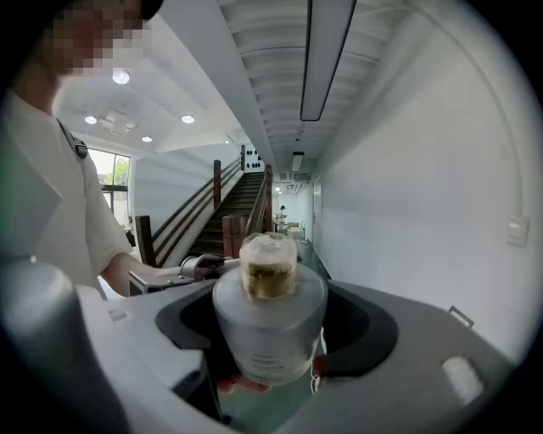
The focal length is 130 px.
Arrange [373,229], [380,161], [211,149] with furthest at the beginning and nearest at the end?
[211,149] → [373,229] → [380,161]

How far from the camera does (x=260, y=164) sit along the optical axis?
5.59 meters

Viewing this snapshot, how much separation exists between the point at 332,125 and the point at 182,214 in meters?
2.98

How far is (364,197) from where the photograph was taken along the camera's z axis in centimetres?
119.7

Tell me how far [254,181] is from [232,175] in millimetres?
759

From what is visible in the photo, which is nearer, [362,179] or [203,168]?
[362,179]

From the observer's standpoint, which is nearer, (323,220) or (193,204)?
(193,204)

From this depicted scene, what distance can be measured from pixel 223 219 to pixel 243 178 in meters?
3.92

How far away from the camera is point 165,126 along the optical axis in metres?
3.45

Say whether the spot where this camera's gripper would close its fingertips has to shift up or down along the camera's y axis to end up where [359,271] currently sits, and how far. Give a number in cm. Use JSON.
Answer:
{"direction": "down", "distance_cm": 58.7}

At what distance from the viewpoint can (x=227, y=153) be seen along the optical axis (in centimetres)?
411.2

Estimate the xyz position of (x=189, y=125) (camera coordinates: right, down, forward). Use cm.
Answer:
(-365.4, -407.6, 444.2)

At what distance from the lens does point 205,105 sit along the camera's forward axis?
12.189 feet

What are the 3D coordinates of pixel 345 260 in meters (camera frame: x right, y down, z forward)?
(1.065, 0.641, 1.641)

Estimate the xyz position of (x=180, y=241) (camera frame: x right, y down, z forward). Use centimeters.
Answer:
(-166.0, 45.7, 203.2)

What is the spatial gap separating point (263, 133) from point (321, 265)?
3050 millimetres

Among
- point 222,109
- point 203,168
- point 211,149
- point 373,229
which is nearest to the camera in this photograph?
point 373,229

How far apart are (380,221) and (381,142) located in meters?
0.69

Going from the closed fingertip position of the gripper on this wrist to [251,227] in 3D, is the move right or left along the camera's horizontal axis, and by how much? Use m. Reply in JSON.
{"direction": "left", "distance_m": 0.250}

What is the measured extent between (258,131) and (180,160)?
162.9cm

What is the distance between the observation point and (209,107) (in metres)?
3.86

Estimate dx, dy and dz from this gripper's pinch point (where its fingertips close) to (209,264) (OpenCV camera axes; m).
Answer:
(-0.076, 0.013, 0.050)

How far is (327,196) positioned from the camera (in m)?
2.61

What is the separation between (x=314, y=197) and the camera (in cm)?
392.8

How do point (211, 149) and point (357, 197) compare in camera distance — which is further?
point (211, 149)

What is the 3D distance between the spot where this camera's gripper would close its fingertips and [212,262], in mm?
91

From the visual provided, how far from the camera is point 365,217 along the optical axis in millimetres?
1191
